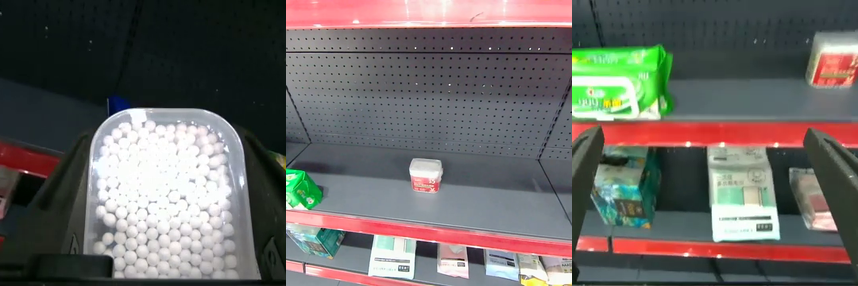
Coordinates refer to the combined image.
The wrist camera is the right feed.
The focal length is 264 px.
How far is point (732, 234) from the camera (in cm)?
69.0
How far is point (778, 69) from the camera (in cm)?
55.1
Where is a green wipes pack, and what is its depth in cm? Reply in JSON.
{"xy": [603, 83], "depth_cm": 37.9}
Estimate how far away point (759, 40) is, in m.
0.649
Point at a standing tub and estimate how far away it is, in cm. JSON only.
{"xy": [839, 59], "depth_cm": 45.0}
